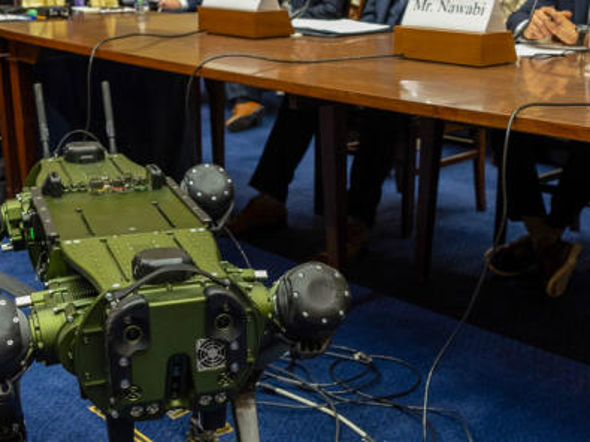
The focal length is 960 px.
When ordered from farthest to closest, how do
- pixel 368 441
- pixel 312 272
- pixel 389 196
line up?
pixel 389 196 → pixel 368 441 → pixel 312 272

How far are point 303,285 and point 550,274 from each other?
5.46 ft

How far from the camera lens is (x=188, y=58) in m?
2.40

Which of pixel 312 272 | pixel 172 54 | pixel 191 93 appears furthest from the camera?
pixel 191 93

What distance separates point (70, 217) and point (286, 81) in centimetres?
65

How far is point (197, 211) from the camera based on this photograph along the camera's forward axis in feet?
5.27

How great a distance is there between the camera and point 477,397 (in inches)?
81.2

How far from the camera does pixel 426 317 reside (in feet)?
8.30

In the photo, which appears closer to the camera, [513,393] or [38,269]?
[38,269]

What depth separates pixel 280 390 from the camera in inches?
82.7

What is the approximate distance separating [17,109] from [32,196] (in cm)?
164

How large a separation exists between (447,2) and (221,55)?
1.88 ft

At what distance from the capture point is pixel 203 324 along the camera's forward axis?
1.17 meters

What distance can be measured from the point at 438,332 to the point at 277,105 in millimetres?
3532

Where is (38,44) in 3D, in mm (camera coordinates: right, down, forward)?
(-775, -534, 2967)

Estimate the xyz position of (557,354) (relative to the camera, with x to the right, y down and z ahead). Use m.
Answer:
(0.63, 0.32, 2.27)

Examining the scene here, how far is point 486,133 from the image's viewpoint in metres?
3.63

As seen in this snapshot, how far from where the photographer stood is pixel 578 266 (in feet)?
9.61

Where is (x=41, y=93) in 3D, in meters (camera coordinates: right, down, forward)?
(-0.77, -0.39, 2.99)

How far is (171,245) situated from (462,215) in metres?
2.29

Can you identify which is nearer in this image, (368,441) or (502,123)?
(502,123)

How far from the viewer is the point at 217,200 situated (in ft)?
5.82

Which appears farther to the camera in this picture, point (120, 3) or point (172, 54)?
point (120, 3)
